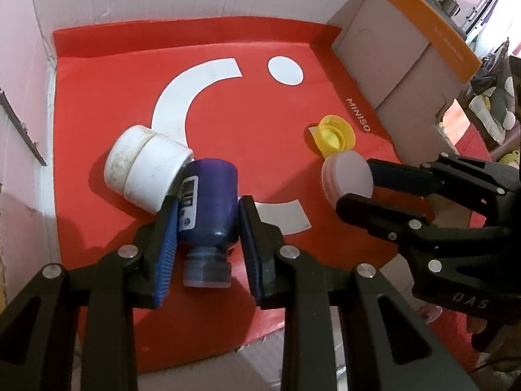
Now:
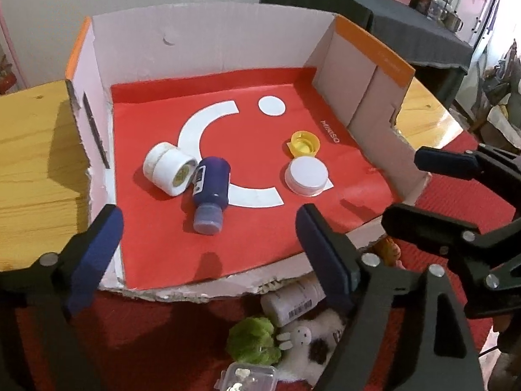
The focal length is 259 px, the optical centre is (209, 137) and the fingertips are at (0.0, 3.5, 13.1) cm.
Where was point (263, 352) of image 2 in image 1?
out of view
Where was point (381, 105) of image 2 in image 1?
[428, 95]
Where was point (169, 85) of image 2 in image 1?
[142, 31]
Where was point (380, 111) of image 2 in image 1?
[426, 102]
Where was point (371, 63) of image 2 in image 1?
[422, 39]
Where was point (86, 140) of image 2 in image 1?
out of view
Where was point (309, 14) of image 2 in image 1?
out of view
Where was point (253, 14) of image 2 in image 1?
out of view
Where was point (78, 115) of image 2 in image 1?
out of view
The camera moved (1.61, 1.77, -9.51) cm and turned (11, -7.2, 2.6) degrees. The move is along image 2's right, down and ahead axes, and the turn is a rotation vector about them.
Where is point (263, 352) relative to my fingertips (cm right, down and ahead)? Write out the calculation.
Same point in image 1: out of view, so can't triangulate
Depth ≈ 11.9 cm
Right of the camera ≈ 3.4 cm
Down from the camera ≈ 13.6 cm
From the fingertips = (right, down, depth) - fingertips = (3.4, 13.6, 11.9) - (0.0, 3.5, 13.1) = (3.4, 10.1, -1.2) cm
Between the fingers? no
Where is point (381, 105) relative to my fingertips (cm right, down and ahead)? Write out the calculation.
Same point in image 1: (428, 95)
Lens distortion: too large to triangulate
Depth ≈ 23.6 cm
Right of the camera ≈ 18.9 cm
Down from the camera ≈ -3.5 cm
From the fingertips = (right, down, depth) - fingertips = (18.9, -3.5, 23.6) - (0.0, 3.5, 13.1) = (18.9, -7.0, 10.5) cm
Between the fingers? no
